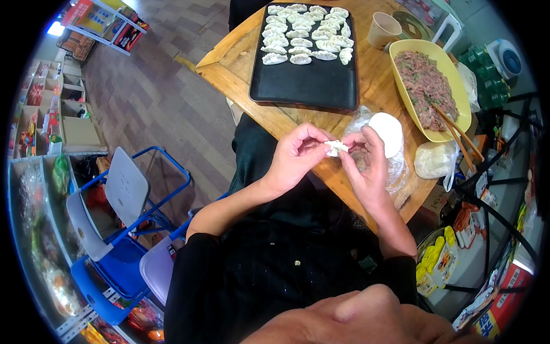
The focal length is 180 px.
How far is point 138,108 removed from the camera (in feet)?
3.591

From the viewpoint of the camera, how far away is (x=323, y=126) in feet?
1.153

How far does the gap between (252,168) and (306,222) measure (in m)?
0.179

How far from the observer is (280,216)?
0.411 metres

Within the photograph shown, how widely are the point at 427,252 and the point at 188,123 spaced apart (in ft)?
5.269

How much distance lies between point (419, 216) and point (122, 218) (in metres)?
1.694

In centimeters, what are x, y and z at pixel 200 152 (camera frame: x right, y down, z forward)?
(-47.7, -12.3, 106.1)

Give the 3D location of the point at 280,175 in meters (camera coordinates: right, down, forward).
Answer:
(0.008, 0.005, 0.267)

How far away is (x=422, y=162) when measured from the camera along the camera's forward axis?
0.294m

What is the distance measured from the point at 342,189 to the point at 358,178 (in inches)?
4.53

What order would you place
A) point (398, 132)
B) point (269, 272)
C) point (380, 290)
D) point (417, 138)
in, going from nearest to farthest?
point (380, 290) < point (269, 272) < point (398, 132) < point (417, 138)

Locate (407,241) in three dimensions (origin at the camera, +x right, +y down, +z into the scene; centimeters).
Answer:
(28.7, 15.0, 28.4)

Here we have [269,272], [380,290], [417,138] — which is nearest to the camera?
[380,290]

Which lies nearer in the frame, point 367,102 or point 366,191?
point 366,191

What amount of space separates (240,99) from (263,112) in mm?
62

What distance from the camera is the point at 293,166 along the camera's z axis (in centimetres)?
26.0

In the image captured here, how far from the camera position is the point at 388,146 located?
0.992ft

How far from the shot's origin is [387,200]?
0.903 ft

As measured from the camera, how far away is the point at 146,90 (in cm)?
110.8

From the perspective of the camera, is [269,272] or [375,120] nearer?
[269,272]

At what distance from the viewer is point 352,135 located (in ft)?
0.806

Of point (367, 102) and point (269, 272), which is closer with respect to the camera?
point (269, 272)

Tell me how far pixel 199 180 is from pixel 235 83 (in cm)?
85.8
